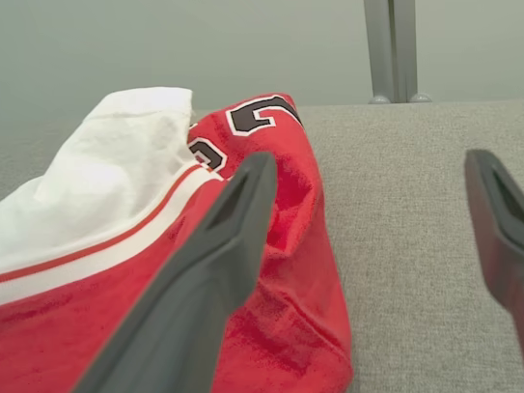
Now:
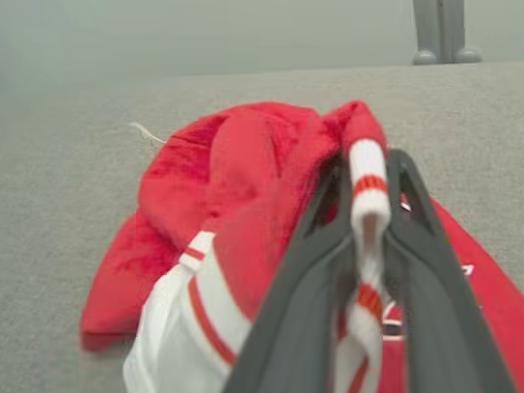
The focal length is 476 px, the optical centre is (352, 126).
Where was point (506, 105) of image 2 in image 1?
[459, 137]
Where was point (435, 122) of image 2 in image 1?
[392, 152]
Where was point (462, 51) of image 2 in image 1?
[415, 97]
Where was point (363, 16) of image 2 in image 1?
[319, 62]
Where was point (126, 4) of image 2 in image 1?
[79, 43]
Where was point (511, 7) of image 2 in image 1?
[460, 56]
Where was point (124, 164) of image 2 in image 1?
hidden
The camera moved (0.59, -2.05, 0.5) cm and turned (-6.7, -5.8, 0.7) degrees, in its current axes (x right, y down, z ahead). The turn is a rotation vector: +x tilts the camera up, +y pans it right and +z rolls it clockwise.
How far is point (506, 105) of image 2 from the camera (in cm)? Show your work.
Same point in image 1: (459, 137)
Lens distortion: small
Corrected for the turn = (459, 137) rotated by (6.7, 5.8, -0.7) degrees = (511, 79)
Disparity in y = 79 - 105 = -26 px
Pixels from centre = 79 - 126 = -47 px
Depth = (focal length * move down - pixels from centre * move ahead) / disparity = (476 * (-2.05) - (-47) * 0.5) / (-26) = (-975.8 - (-23.5)) / (-26) = -952.3 / (-26) = 36.6 cm
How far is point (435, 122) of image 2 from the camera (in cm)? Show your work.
Same point in image 1: (392, 152)
Lens distortion: small
Corrected for the turn = (392, 152) rotated by (6.7, 5.8, -0.7) degrees = (441, 95)
Disparity in y = 95 - 122 = -27 px
Pixels from centre = 95 - 126 = -31 px
Depth = (focal length * move down - pixels from centre * move ahead) / disparity = (476 * (-2.05) - (-31) * 0.5) / (-27) = (-975.8 - (-15.5)) / (-27) = -960.3 / (-27) = 35.6 cm
